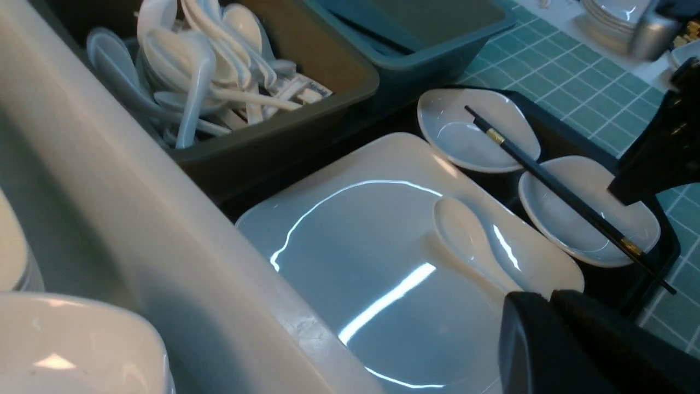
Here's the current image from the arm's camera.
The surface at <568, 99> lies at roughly 26 in from the camera.
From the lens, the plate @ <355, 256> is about 16 in away.
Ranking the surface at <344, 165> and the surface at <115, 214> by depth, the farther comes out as the surface at <344, 165>.
